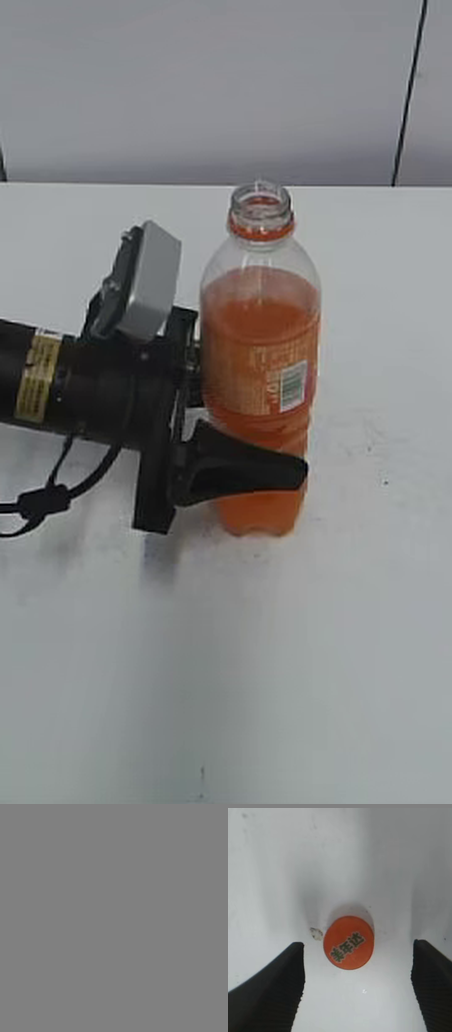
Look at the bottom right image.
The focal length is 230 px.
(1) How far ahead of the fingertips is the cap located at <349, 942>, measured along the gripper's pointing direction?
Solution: Approx. 0.7 cm.
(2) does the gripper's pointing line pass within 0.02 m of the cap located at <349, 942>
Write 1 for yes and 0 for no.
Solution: 1
